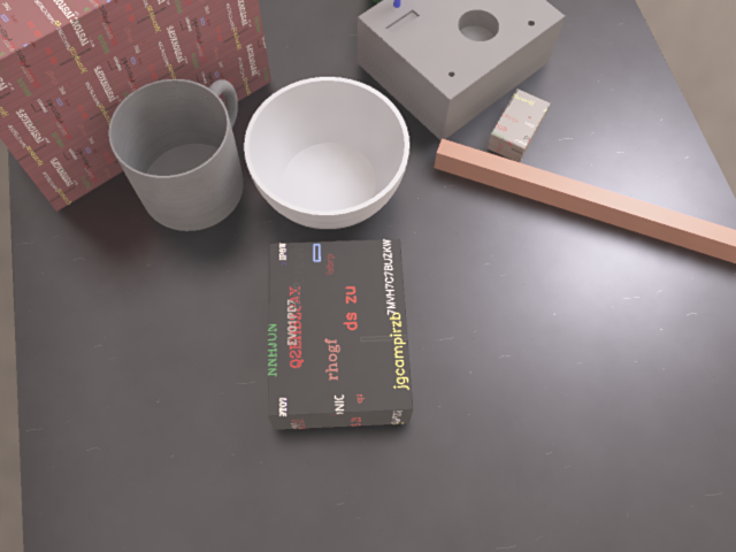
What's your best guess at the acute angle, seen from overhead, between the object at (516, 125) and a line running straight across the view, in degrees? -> 61 deg
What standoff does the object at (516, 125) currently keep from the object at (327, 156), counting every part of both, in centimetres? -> 8.3 cm
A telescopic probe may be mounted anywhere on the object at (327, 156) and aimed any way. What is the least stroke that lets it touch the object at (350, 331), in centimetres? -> 1.3 cm
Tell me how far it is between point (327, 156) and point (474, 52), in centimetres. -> 15.1 cm
